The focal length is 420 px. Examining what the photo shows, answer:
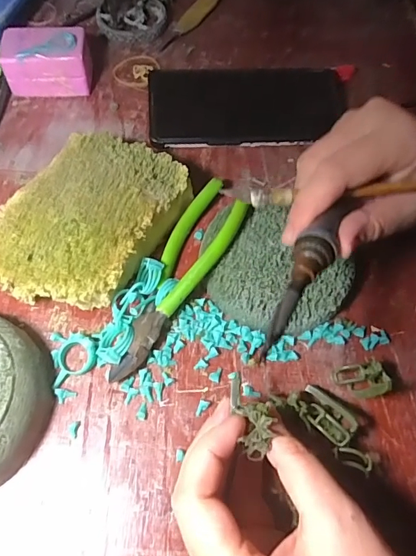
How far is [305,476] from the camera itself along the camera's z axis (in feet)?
0.629

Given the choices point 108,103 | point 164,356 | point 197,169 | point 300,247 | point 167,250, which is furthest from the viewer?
point 108,103

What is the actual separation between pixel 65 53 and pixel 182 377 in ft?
0.924

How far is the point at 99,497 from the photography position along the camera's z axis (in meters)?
0.238

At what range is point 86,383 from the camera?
266 mm

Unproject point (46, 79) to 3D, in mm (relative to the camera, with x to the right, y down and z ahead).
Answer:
(-139, -172, 367)

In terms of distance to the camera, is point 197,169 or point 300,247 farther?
point 197,169

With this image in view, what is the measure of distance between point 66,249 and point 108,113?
16.8 centimetres

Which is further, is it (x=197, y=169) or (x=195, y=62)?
(x=195, y=62)

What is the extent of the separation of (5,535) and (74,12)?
0.471 meters

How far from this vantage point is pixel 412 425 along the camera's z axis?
0.852ft

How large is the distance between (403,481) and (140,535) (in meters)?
0.152

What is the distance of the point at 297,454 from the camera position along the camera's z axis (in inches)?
7.90

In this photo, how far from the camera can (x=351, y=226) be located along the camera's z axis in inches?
9.07

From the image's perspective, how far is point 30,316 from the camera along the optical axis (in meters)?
0.285

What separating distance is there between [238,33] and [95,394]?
0.378 meters

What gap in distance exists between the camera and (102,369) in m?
0.271

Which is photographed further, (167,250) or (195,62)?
(195,62)

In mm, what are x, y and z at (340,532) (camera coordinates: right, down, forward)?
(54, 103, 172)

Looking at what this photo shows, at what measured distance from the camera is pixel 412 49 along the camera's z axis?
44.2 centimetres

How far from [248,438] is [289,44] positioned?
39.3cm

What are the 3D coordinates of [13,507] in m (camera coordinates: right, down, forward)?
(-0.107, 0.127, 0.234)

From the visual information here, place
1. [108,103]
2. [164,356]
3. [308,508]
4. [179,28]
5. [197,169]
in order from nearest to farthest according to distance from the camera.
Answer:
[308,508] → [164,356] → [197,169] → [108,103] → [179,28]
